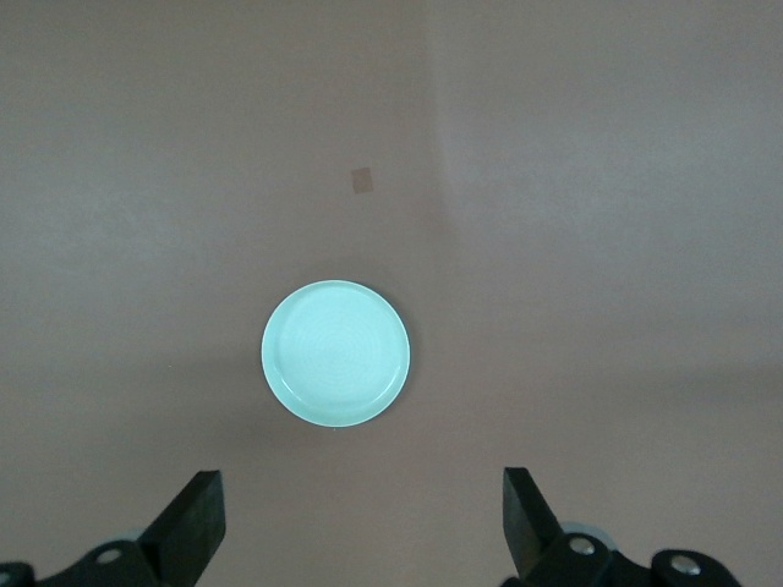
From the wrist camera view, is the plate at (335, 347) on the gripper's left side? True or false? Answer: True
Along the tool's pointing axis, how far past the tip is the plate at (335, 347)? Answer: 43.6 centimeters
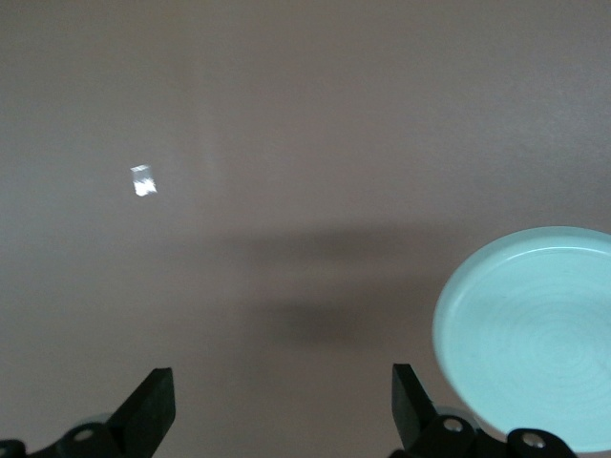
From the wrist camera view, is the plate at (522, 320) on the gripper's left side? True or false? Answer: False
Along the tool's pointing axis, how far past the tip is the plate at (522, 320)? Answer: 13.2 centimeters
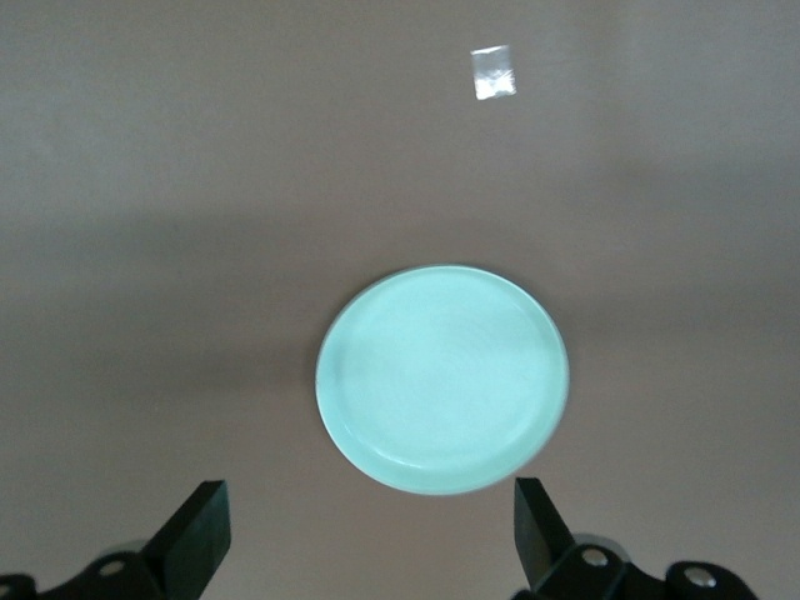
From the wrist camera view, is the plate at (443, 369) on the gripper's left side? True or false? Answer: False
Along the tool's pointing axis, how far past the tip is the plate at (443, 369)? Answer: 20.4 centimeters
